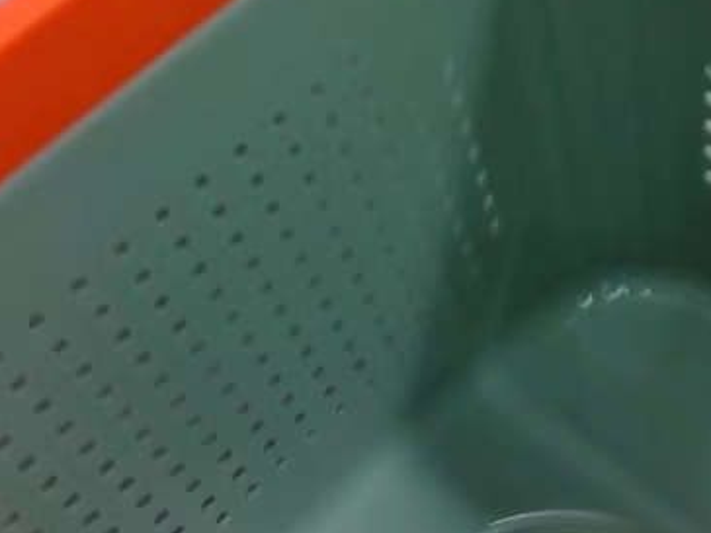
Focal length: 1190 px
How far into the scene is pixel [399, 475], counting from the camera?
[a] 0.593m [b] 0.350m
b
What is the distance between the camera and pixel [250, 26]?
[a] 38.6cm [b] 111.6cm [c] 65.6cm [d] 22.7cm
d
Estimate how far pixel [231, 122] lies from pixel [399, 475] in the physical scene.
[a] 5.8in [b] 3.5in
a
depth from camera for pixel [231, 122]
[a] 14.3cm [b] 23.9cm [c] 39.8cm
b
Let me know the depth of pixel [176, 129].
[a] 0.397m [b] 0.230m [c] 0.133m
b
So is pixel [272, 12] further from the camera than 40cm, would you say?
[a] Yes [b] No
b
